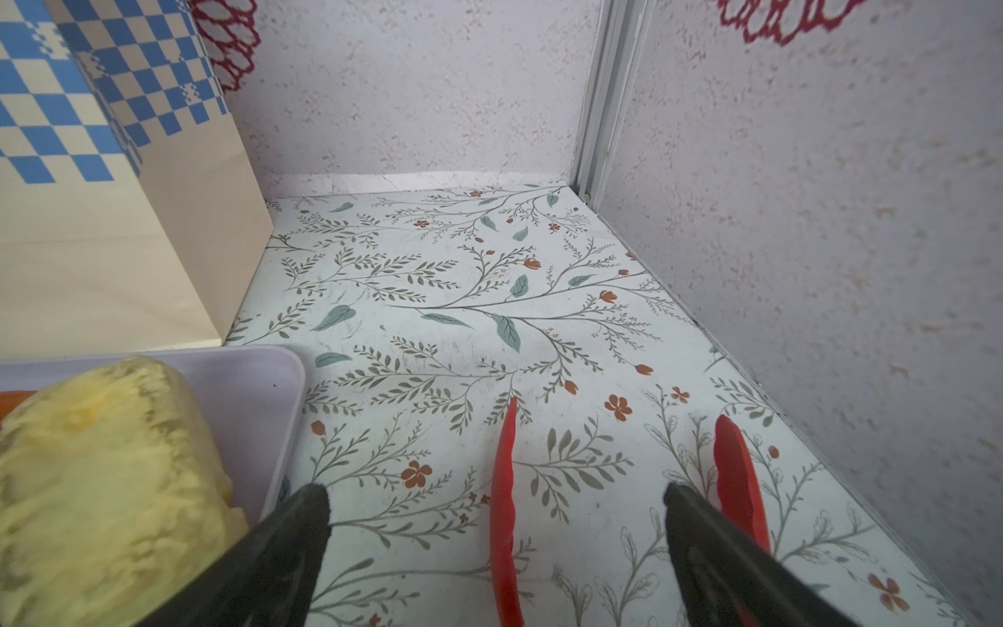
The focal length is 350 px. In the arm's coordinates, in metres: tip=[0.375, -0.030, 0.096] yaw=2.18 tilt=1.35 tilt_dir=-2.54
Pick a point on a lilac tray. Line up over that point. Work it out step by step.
Lilac tray: at (248, 382)
Where the gripper would land: (488, 583)
Error right in the image ≈ -0.148 m
Error up in the image ≈ 0.099 m
Image right, in the arm's axes = (cos(yaw), sin(yaw)) = (cos(2.18), sin(2.18)) = (-0.572, 0.820)
Image up, in the arm's axes = (-sin(yaw), cos(yaw)) = (-0.820, -0.572)
Move = error right × image right + error up × image up = -0.148 × (-0.572, 0.820) + 0.099 × (-0.820, -0.572) = (0.003, -0.178) m
Goal = tip + move = (0.375, -0.030) + (0.003, -0.178) = (0.378, -0.208) m
Length of the move = √(0.003² + (-0.178)²) = 0.178 m
Lined up before the move (within 0.02 m)? 0.178 ≥ 0.02, so no
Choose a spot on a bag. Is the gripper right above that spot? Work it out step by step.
Bag: at (137, 223)
Where the gripper would land: (488, 583)
Error right in the image ≈ -0.191 m
Error up in the image ≈ 0.132 m
Image right, in the arm's axes = (cos(yaw), sin(yaw)) = (cos(2.18), sin(2.18)) = (-0.572, 0.820)
Image up, in the arm's axes = (-sin(yaw), cos(yaw)) = (-0.820, -0.572)
Move = error right × image right + error up × image up = -0.191 × (-0.572, 0.820) + 0.132 × (-0.820, -0.572) = (0.001, -0.232) m
Goal = tip + move = (0.375, -0.030) + (0.001, -0.232) = (0.376, -0.262) m
Length of the move = √(0.001² + (-0.232)²) = 0.232 m
Lined up (within 0.02 m)? 0.232 ≥ 0.02, so no
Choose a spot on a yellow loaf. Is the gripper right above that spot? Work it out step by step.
Yellow loaf: at (120, 519)
Where the gripper would land: (488, 583)
Error right in the image ≈ -0.127 m
Error up in the image ≈ 0.009 m
Image right, in the arm's axes = (cos(yaw), sin(yaw)) = (cos(2.18), sin(2.18)) = (-0.572, 0.820)
Image up, in the arm's axes = (-sin(yaw), cos(yaw)) = (-0.820, -0.572)
Move = error right × image right + error up × image up = -0.127 × (-0.572, 0.820) + 0.009 × (-0.820, -0.572) = (0.065, -0.109) m
Goal = tip + move = (0.375, -0.030) + (0.065, -0.109) = (0.440, -0.139) m
Length of the move = √(0.065² + (-0.109)²) = 0.127 m
Lined up (within 0.02 m)? 0.127 ≥ 0.02, so no
